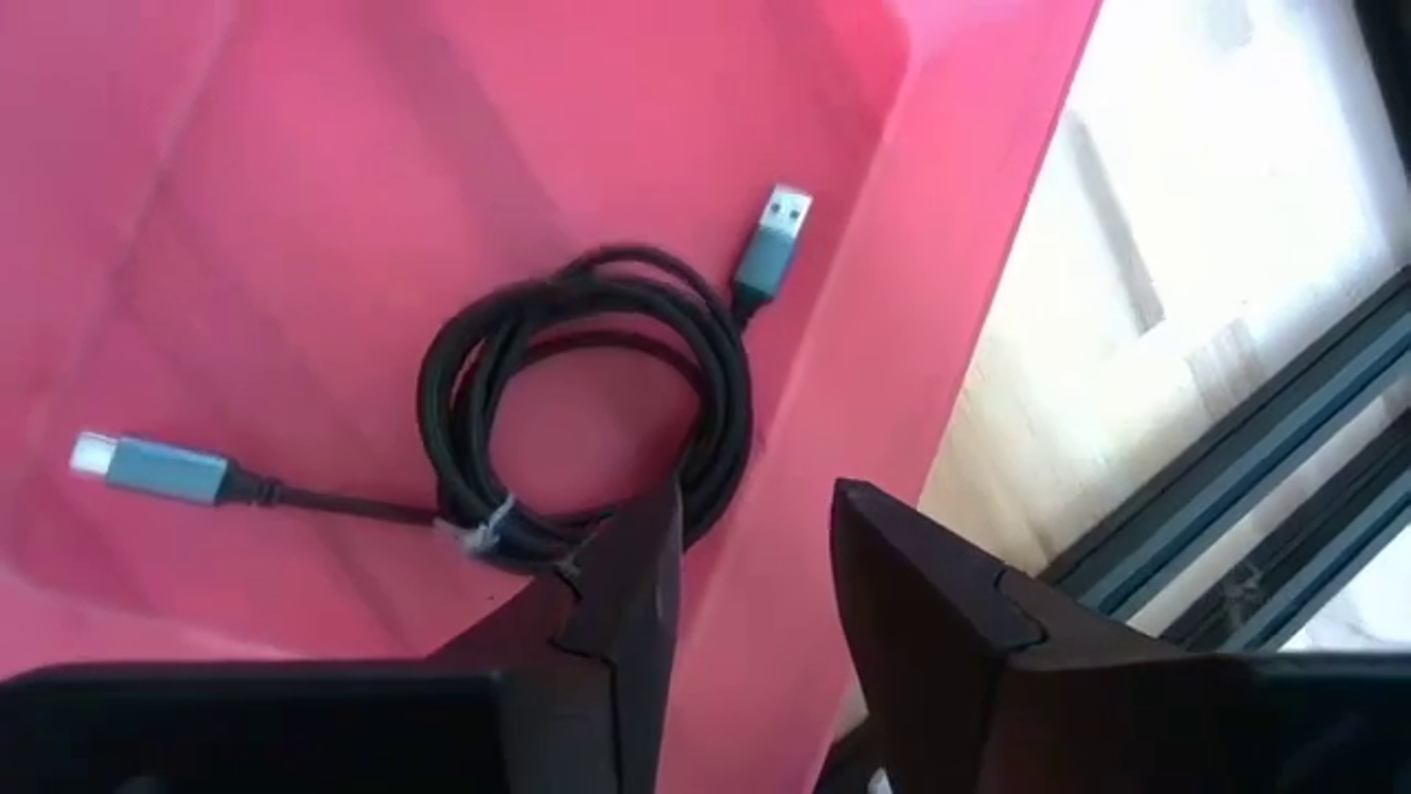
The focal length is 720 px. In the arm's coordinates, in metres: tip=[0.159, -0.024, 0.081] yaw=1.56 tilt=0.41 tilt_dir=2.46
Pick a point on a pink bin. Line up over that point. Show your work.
Pink bin: at (265, 177)
Going straight down, the gripper lands at: (647, 444)
Offset right in the picture ~ -0.096 m
Offset up in the picture ~ 0.069 m
Picture right, in the arm's axes = (cos(yaw), sin(yaw)) = (cos(1.56), sin(1.56)) = (0.011, 1.000)
Picture up, in the arm's axes = (-sin(yaw), cos(yaw)) = (-1.000, 0.011)
Move = offset right * picture right + offset up * picture up = -0.096 * (0.011, 1.000) + 0.069 * (-1.000, 0.011) = (-0.070, -0.095) m
Target = tip + move = (0.159, -0.024) + (-0.070, -0.095) = (0.089, -0.119) m
Distance to move = sqrt((-0.070)**2 + (-0.095)**2) = 0.118 m
Lined up to begin with (within 0.02 m)? 0.118 >= 0.02, so no
